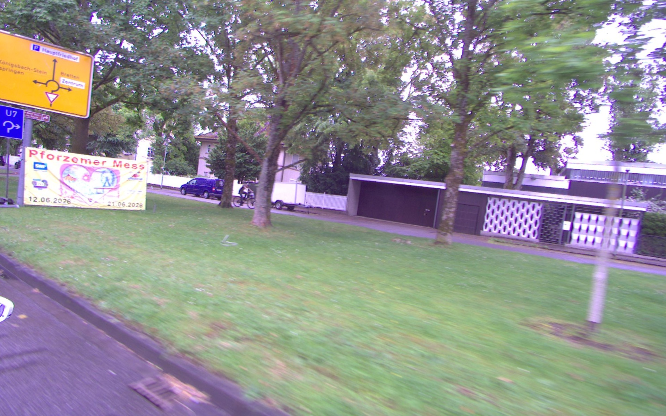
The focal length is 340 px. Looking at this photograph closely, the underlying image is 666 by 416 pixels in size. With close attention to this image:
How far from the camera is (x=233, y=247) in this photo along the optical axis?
25.6 ft

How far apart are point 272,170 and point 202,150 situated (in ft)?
134

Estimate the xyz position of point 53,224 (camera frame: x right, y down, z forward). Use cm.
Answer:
(-672, 17, 820)

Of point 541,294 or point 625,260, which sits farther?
point 625,260

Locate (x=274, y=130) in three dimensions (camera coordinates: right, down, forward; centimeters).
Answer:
(-194, -273, 1112)

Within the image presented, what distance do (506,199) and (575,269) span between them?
14850 millimetres

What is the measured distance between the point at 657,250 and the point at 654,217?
190cm

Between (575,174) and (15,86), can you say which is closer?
(15,86)

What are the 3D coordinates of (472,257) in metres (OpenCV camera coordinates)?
(4.18, 1.15, 10.32)

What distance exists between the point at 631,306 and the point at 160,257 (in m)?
8.55

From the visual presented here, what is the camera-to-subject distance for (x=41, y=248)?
5.98 metres

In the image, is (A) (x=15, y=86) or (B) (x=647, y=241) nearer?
(A) (x=15, y=86)

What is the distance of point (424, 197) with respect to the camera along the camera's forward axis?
91.4 feet

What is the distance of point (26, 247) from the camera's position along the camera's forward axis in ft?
19.4

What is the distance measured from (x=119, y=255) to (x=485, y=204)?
2312cm

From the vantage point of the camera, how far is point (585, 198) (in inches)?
837

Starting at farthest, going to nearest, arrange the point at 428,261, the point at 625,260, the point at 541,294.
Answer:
the point at 625,260 → the point at 428,261 → the point at 541,294

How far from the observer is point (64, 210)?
34.8 ft

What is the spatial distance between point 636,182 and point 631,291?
2368 cm

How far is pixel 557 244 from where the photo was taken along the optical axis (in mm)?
22115

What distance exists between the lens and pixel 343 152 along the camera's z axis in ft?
100

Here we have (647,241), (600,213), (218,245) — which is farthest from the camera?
(600,213)

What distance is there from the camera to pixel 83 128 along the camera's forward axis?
1684cm
